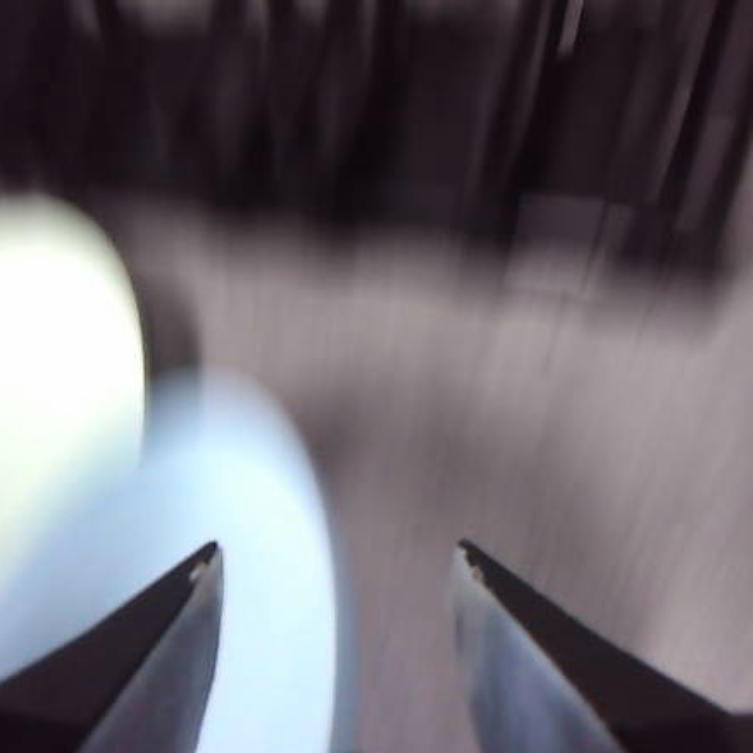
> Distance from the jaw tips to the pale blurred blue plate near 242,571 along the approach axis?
15.4 centimeters
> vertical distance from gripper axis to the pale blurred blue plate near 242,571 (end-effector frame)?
down: 10.2 centimeters
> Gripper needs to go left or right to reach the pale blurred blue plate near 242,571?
left
